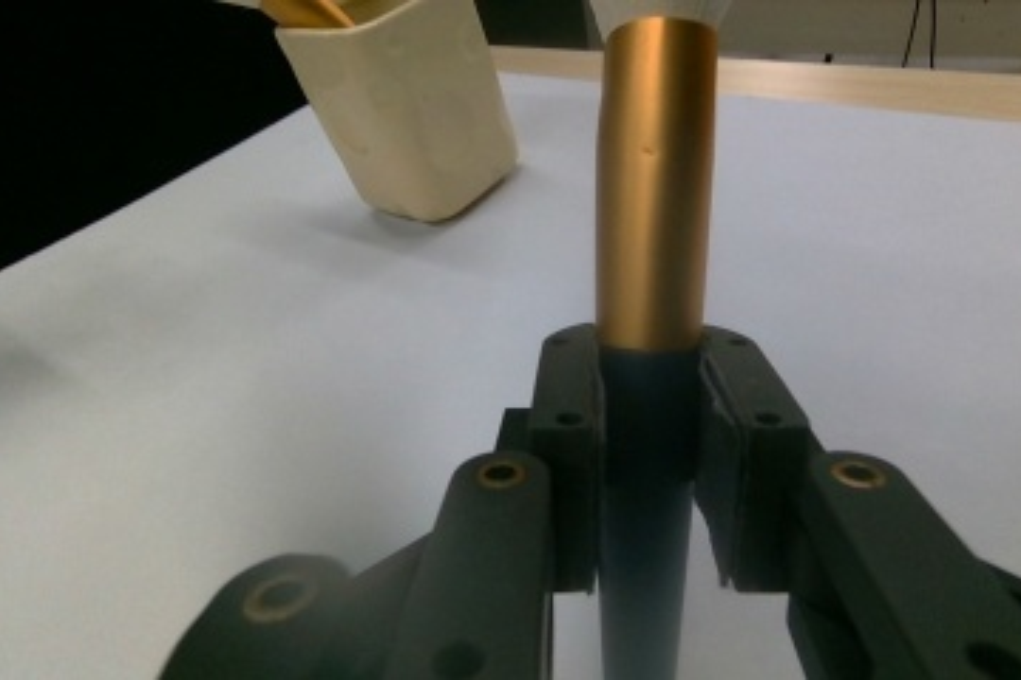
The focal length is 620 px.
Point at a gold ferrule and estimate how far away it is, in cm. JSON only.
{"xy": [662, 49], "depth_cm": 7.4}
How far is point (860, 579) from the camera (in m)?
0.052
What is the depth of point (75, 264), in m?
0.412
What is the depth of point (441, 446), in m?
0.230
